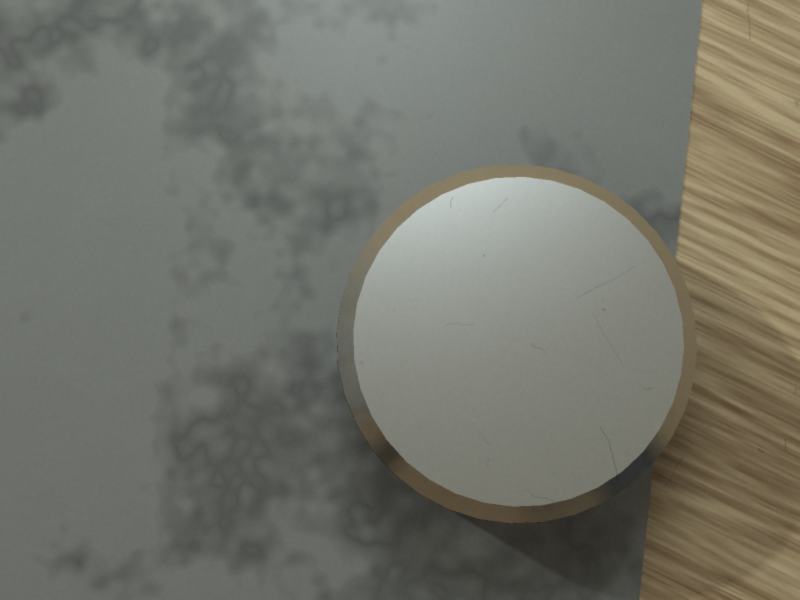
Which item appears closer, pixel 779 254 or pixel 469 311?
pixel 469 311

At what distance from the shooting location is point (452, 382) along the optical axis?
286mm

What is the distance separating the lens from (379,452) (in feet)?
0.94

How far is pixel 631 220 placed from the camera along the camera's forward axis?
0.955 feet

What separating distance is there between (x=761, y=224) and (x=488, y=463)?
0.10 meters

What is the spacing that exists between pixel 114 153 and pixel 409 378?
10.5 centimetres

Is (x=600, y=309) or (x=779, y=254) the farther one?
(x=779, y=254)

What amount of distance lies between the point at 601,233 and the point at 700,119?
2.41 inches

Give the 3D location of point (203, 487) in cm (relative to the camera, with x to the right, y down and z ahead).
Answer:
(-5.0, 4.8, 31.7)

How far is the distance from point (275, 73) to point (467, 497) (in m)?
0.13

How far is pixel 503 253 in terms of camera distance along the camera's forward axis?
28.9cm

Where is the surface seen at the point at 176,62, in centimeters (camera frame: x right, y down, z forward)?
(-6.0, -6.4, 33.1)

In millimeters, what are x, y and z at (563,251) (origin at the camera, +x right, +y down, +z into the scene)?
(38, -11, 289)

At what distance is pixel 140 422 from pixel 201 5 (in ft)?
0.37

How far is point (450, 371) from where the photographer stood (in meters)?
0.29

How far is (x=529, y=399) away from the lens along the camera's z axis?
11.22 inches

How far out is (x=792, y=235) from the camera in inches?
12.84

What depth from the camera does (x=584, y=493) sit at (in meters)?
0.28

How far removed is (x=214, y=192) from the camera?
326mm

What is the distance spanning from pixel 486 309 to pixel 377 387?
3.1 cm

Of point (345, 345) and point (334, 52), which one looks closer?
point (345, 345)
